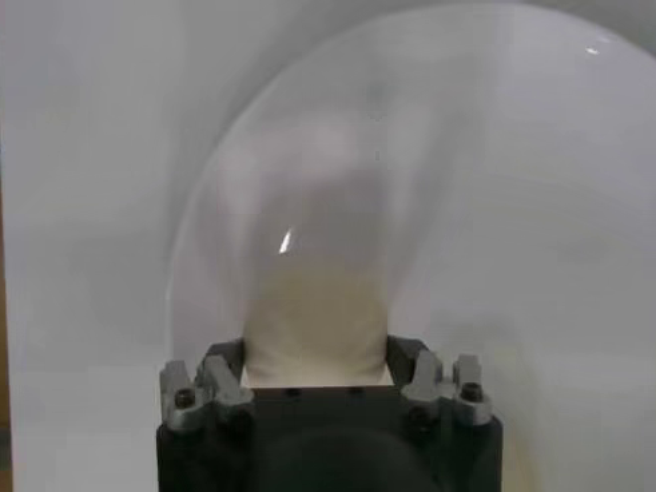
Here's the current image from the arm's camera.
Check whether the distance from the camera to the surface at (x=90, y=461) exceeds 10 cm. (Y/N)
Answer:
Y
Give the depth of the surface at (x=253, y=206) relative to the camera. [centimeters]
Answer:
approximately 23.1 cm
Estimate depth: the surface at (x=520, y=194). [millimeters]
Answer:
approximately 253 mm
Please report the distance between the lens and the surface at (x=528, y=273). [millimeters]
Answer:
approximately 257 mm
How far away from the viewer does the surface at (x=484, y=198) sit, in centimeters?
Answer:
approximately 25.2 cm
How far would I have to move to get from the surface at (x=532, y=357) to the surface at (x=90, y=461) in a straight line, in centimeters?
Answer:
approximately 26.5 cm
